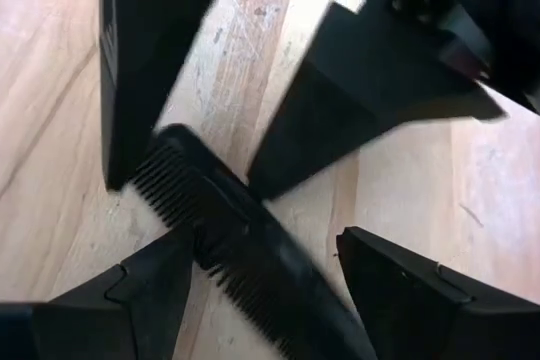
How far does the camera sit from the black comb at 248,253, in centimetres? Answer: roughly 9.9 centimeters
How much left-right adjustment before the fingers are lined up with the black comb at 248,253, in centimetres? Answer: 0.6 centimeters to the left
